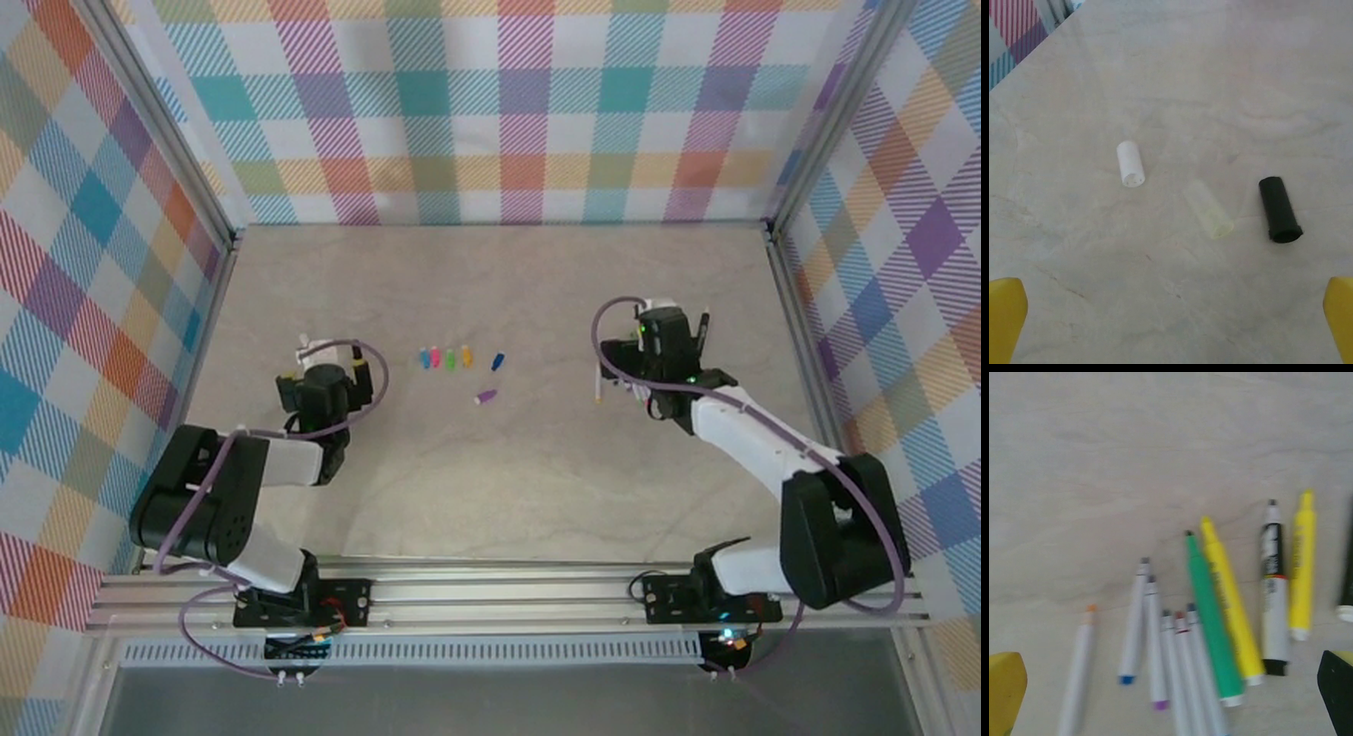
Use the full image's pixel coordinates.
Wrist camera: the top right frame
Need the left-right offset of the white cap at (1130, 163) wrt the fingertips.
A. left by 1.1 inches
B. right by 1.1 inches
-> A
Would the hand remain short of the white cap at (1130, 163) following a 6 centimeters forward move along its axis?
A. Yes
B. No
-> A
